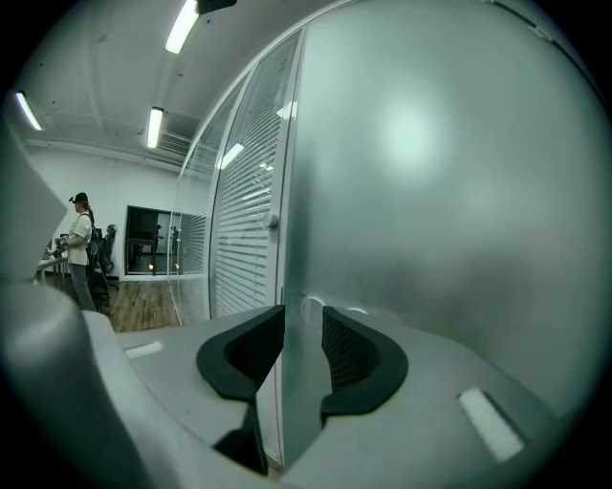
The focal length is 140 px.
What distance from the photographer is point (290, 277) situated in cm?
25.5

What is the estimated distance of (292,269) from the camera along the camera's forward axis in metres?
0.253

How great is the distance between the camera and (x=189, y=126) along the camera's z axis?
86.05 inches

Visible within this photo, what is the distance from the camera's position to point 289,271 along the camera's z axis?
0.257 meters

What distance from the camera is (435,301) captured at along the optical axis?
11.8cm

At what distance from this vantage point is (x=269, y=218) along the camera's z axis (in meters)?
0.268

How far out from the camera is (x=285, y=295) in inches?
10.25

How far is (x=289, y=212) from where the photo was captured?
10.33 inches
